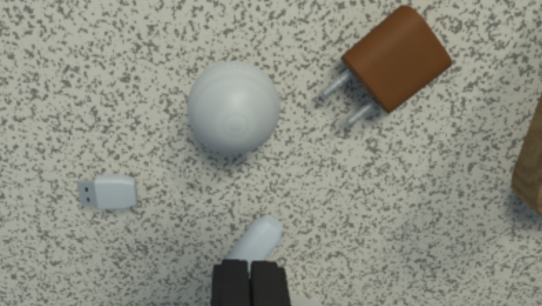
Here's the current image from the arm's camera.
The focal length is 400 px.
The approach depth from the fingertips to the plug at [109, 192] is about 70 mm.
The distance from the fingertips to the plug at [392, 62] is 106 mm.
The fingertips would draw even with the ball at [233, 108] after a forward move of 42 mm.
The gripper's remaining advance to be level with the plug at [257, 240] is 68 mm.
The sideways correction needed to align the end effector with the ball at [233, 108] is 5 mm left.
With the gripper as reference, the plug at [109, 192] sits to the left.
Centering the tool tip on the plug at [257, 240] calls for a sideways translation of 8 mm right.
